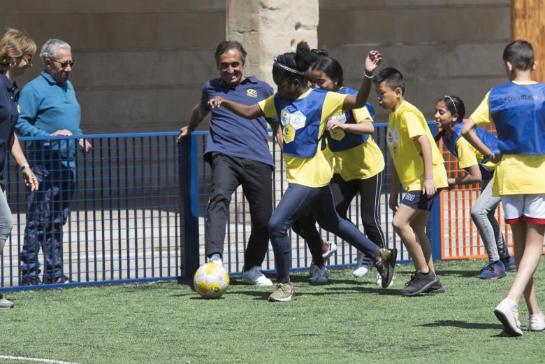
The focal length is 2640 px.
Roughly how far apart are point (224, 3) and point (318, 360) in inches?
812

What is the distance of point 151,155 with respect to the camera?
21.4m

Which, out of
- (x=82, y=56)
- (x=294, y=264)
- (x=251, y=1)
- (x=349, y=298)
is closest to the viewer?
(x=349, y=298)

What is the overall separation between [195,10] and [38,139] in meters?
14.6

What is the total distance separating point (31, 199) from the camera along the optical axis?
20705mm

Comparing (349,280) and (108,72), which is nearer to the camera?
(349,280)

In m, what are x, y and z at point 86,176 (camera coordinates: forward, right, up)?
(21.07, -1.48, 0.05)

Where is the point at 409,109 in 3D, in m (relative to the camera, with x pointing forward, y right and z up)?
(19.37, 1.01, 0.53)

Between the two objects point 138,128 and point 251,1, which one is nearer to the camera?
point 251,1

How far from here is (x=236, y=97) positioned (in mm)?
20683

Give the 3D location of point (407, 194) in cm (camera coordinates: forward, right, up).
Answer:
(1953, 100, -9)

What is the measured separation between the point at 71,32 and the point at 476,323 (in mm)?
17327

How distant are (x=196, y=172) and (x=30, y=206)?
64.8 inches

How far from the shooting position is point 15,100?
18998 mm

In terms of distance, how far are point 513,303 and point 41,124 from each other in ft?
22.4

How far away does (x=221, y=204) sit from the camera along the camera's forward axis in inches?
804

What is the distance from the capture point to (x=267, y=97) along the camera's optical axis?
20.9m

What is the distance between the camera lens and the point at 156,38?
34.8 metres

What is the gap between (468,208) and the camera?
25441 mm

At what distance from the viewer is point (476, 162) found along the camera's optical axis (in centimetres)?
2115

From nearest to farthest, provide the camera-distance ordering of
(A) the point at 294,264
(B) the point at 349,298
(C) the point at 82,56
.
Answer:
1. (B) the point at 349,298
2. (A) the point at 294,264
3. (C) the point at 82,56

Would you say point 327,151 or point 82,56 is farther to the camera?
point 82,56

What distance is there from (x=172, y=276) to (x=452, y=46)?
16.4 metres
